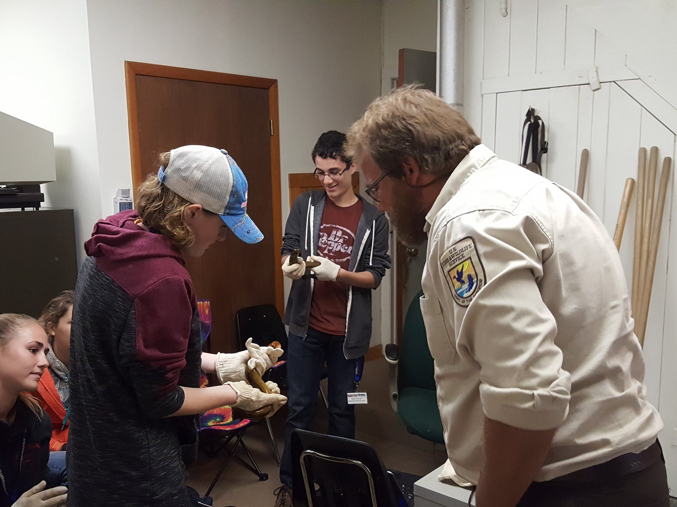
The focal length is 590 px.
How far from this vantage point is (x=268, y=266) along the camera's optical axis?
12.3ft

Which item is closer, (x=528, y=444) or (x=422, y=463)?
(x=528, y=444)

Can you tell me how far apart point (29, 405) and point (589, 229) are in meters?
1.62

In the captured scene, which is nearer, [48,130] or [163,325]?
[163,325]

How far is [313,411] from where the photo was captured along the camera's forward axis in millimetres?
2776

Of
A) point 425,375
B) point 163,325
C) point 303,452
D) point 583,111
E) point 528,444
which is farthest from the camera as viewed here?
point 425,375

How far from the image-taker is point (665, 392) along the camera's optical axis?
250 cm

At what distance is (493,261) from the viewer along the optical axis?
941 millimetres

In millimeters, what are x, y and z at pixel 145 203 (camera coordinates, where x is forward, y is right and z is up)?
(1310, -429, 111)

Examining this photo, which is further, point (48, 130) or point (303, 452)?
point (48, 130)

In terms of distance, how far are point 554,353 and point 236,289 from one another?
2.82 metres

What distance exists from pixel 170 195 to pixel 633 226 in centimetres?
203

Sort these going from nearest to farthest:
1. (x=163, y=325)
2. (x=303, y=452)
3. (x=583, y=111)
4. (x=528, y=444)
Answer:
(x=528, y=444) < (x=163, y=325) < (x=303, y=452) < (x=583, y=111)

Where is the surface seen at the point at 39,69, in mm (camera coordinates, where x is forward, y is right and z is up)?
(3182, -1619, 997)

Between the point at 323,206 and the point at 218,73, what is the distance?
1.09 m

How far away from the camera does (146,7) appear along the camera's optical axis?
300 centimetres

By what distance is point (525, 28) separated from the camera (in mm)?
2716

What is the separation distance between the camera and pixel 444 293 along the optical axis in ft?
3.44

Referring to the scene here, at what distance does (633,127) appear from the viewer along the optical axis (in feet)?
8.10

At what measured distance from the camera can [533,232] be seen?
99cm

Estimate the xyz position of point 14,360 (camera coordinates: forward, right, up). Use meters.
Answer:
(1.71, -0.94, -0.31)

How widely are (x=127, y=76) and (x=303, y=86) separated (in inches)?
50.1

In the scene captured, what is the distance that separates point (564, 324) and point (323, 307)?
1.83 meters
